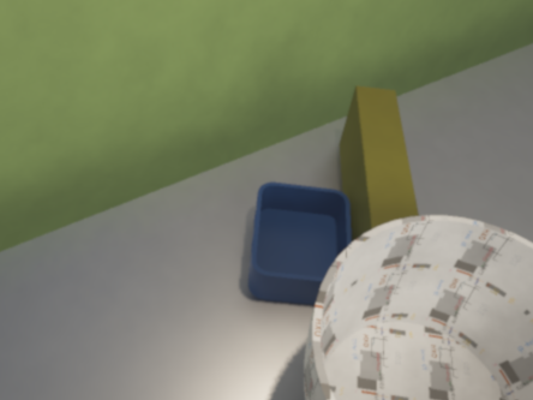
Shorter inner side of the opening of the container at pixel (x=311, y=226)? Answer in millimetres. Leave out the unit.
82

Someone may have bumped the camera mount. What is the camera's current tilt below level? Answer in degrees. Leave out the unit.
49

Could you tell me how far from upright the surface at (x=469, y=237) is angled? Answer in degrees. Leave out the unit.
2

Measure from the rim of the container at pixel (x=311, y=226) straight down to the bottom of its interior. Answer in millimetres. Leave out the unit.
36

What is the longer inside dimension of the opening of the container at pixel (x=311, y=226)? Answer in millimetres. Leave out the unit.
101

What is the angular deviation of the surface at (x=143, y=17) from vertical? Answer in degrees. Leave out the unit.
0

